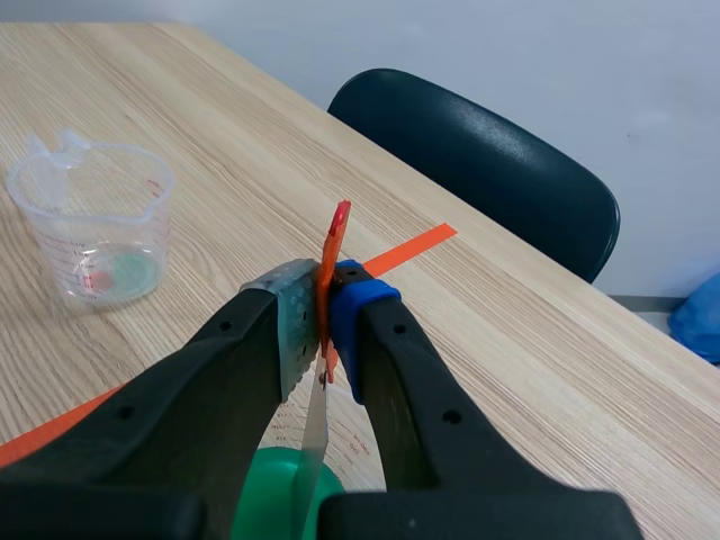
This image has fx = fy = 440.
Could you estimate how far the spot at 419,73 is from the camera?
92.8 centimeters
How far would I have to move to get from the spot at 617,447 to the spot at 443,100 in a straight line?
46.4 centimeters
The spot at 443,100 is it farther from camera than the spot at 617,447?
Yep
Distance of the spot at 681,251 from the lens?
149.8 centimeters
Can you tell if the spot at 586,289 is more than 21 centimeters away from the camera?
Yep
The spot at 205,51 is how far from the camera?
71.1 centimeters
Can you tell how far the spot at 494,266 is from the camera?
46.0 centimeters
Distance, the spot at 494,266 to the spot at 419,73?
62.2 centimeters
